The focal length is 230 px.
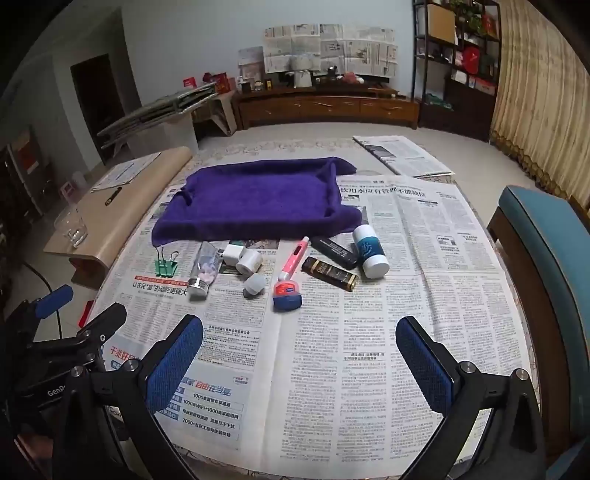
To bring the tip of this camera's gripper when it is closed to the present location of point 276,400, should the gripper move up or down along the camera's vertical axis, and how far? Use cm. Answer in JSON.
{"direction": "down", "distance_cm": 12.6}

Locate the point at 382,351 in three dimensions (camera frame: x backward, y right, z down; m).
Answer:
(-0.238, 0.099, 0.117)

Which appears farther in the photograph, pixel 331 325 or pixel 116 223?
pixel 116 223

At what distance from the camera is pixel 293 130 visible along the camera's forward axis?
1.860 m

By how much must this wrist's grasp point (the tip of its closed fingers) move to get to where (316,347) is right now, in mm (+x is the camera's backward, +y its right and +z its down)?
(-122, 19, 75)

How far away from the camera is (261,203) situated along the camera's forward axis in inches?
17.08

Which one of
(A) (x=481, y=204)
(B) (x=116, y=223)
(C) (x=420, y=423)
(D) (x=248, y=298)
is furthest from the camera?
(A) (x=481, y=204)

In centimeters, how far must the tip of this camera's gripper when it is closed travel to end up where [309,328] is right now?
15.1

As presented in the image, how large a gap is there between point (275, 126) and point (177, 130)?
1.010 m

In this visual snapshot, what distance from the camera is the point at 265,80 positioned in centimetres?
171.8

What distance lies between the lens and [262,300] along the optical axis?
0.300 meters

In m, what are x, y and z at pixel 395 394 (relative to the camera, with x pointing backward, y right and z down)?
(-0.201, 0.108, 0.158)

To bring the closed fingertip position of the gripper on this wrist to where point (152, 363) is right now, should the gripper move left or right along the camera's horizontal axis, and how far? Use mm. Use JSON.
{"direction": "left", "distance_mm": 54}

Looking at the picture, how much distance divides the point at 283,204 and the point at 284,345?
0.263 meters

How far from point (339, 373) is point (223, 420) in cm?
14.5

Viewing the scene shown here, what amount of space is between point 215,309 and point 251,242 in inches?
5.09

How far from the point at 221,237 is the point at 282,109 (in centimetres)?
201.5

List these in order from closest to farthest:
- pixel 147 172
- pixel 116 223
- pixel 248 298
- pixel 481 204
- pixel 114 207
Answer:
pixel 248 298, pixel 116 223, pixel 114 207, pixel 147 172, pixel 481 204

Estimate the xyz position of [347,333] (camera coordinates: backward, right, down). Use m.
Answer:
(-0.259, 0.058, 0.098)

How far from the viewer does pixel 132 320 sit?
11.18 inches

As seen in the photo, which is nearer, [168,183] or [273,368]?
[273,368]

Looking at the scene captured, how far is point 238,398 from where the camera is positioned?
0.701ft

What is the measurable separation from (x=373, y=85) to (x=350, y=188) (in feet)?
6.626

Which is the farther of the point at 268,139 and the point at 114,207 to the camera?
the point at 268,139

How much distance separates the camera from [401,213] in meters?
0.388

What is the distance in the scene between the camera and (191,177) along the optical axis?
1.620ft

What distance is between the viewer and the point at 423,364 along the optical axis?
0.075 m
